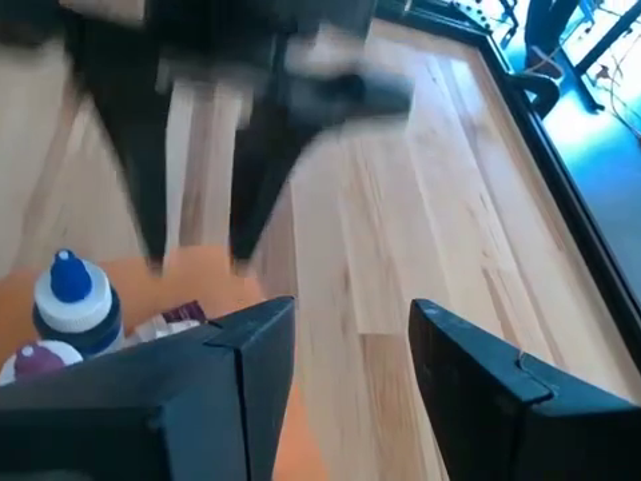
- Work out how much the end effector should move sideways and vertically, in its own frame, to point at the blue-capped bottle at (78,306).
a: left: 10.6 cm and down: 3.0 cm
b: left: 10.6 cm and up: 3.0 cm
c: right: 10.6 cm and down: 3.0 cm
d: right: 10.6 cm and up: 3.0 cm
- a
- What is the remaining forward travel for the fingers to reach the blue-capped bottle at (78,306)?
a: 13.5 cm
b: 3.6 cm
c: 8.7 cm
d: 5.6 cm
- d
